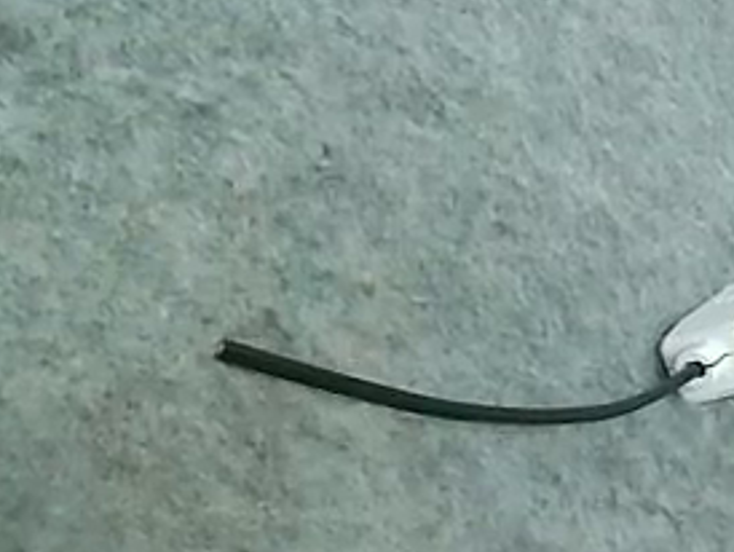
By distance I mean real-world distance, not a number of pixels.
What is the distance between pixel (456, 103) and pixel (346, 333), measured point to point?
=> 8.6 cm
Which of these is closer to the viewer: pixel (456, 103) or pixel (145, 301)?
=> pixel (145, 301)
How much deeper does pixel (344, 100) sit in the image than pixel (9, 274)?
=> 7.3 cm
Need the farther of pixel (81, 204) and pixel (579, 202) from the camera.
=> pixel (579, 202)
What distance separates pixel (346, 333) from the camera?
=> 24.9 cm
